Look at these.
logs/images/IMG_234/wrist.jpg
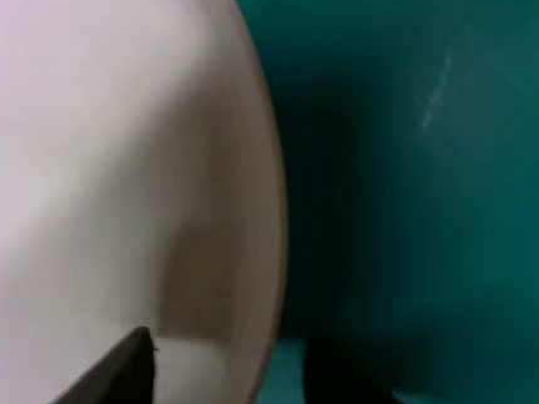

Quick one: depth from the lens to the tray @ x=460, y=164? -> 3.5in
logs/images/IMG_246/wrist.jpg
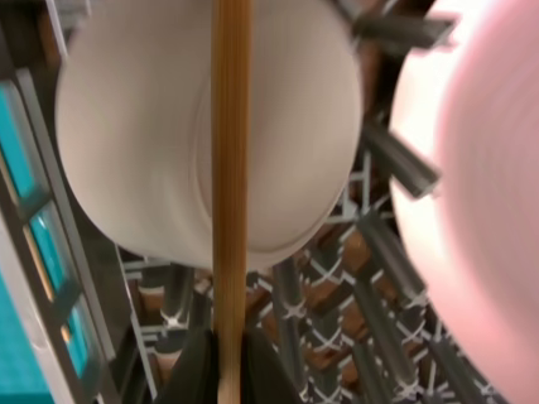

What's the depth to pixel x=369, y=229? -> 9.4in
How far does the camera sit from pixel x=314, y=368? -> 11.6in
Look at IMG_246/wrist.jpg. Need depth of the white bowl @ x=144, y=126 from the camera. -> 4.5in
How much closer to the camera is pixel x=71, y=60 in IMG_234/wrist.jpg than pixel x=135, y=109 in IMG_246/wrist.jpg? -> 0.8in
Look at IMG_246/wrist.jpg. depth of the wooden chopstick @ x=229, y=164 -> 3.1in
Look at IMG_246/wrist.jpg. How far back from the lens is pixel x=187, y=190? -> 4.7in
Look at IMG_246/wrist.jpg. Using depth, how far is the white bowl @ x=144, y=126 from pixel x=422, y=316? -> 9.0in
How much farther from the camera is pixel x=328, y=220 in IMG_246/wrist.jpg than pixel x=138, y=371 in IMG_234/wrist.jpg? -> 6.7in
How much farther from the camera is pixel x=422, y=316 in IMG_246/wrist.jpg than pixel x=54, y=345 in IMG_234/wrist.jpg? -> 6.6in
